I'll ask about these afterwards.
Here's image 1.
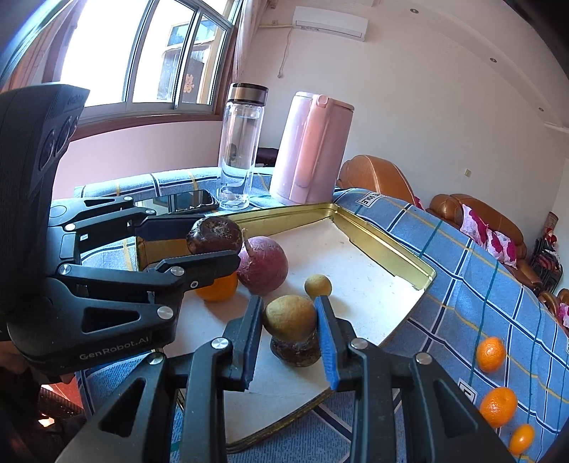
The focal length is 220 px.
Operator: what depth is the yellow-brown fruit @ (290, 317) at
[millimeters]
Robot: 102
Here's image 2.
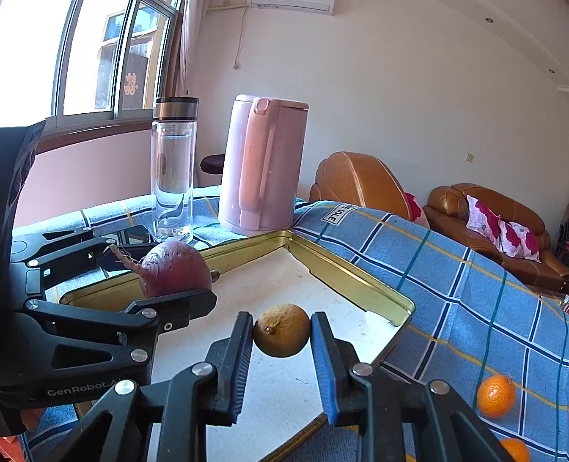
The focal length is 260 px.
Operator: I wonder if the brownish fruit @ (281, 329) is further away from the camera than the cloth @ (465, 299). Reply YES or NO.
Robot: NO
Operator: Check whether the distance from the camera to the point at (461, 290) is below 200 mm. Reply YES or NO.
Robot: NO
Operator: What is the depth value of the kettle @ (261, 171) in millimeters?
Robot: 338
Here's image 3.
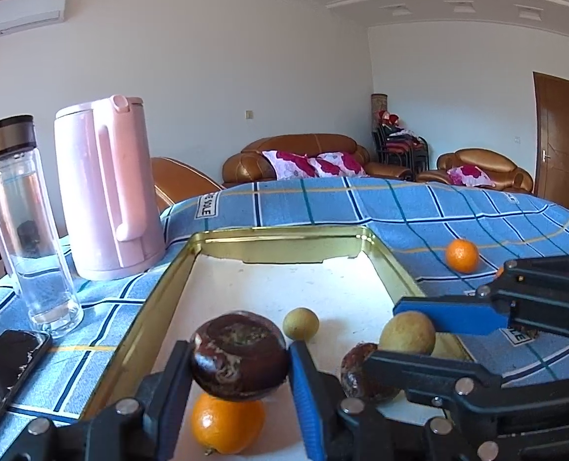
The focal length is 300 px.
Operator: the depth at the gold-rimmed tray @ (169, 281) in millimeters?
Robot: 242
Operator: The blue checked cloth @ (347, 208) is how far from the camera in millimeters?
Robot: 470
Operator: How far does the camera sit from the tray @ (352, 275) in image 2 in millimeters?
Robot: 282
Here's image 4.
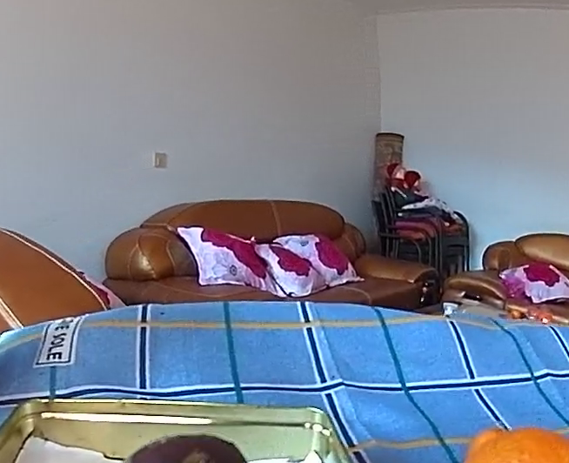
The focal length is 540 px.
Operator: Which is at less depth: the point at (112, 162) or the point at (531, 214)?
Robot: point at (112, 162)
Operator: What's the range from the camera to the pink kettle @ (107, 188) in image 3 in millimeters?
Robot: 293
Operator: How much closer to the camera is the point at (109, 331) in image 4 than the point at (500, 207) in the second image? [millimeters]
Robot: 1626
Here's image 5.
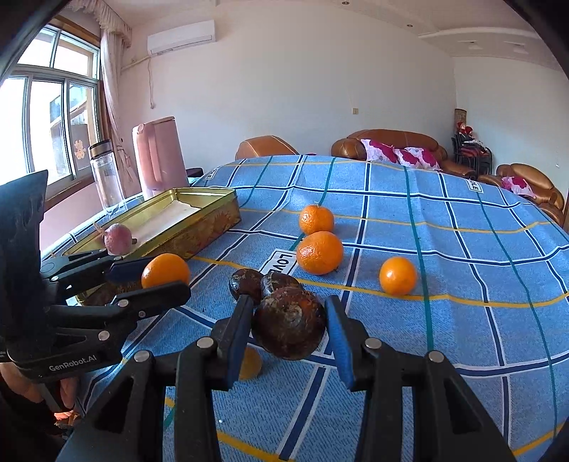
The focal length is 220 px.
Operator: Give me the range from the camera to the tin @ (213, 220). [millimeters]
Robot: 299
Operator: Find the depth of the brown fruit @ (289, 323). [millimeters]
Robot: 105
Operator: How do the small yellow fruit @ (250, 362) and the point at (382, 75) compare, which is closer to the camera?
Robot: small yellow fruit @ (250, 362)
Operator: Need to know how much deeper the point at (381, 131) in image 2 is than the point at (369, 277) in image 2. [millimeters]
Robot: 1976
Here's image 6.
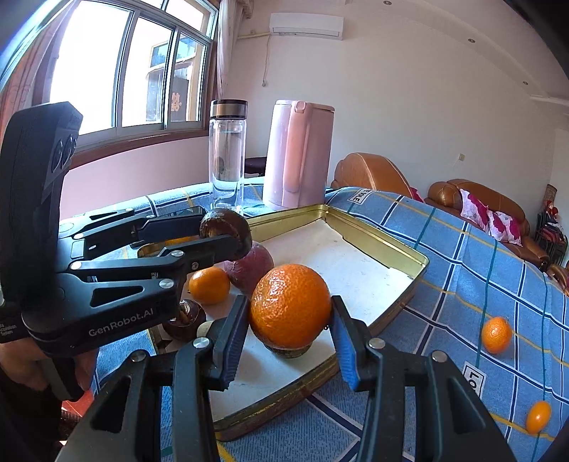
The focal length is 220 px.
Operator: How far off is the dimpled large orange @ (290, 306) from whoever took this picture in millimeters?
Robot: 95
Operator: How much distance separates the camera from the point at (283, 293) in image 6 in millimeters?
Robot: 100
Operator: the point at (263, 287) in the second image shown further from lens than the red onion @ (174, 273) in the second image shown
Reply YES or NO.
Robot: YES
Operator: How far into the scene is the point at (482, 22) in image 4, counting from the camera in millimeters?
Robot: 4278
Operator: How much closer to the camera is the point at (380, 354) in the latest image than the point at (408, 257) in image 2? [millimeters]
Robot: 295
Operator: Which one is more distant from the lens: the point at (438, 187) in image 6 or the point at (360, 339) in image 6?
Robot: point at (438, 187) in image 6
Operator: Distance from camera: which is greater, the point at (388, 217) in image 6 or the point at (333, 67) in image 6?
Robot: point at (333, 67) in image 6
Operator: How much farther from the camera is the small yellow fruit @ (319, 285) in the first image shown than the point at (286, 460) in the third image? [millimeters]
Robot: 87
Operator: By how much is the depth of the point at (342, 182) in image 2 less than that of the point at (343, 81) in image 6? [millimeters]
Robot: 375
